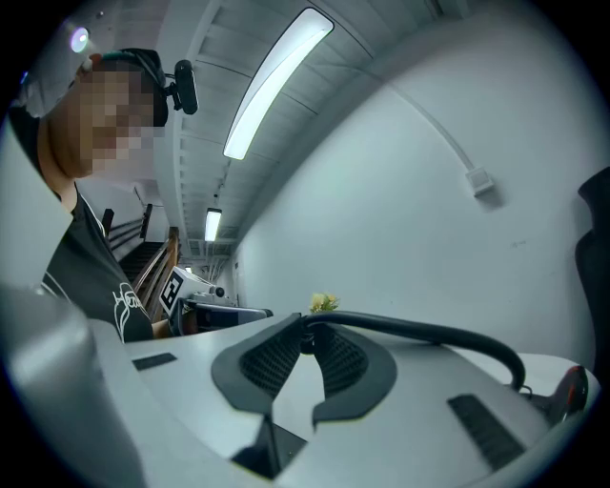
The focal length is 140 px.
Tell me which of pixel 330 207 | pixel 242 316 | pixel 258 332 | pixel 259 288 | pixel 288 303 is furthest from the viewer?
pixel 259 288

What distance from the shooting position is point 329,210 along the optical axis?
3.197ft

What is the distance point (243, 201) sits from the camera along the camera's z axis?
7.554 ft

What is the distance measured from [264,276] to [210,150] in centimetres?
165.0

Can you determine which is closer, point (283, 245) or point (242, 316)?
point (242, 316)

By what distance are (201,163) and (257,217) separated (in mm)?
1063

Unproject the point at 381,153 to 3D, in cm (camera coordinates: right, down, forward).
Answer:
(42.1, -49.6, 66.8)

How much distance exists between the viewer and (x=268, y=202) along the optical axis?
1828 mm

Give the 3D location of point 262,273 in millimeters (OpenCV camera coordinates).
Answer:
(-570, 394, 1845)

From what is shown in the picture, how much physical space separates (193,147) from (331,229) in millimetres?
1691

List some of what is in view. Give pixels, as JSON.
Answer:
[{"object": "black cord", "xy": [429, 333]}]

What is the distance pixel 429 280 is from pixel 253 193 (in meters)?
2.371

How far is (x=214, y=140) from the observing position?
1.178 meters

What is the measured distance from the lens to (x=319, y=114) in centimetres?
109.8

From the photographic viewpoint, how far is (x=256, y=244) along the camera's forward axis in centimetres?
205.8

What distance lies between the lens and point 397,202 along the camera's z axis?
0.614m

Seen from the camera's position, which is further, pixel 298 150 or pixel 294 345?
pixel 298 150

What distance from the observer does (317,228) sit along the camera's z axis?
1055 mm
